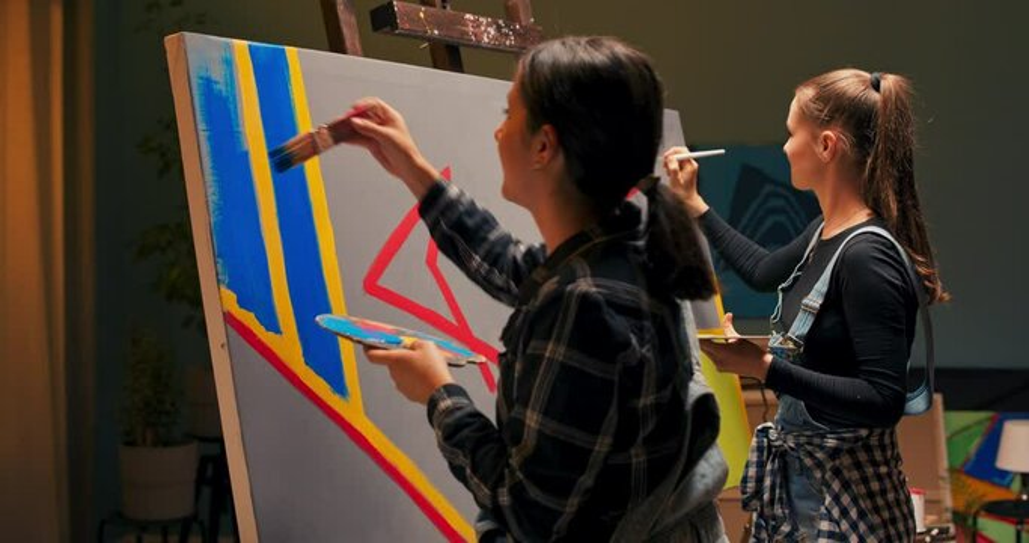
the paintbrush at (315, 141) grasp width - 4 centimeters
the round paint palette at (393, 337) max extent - 28 centimeters
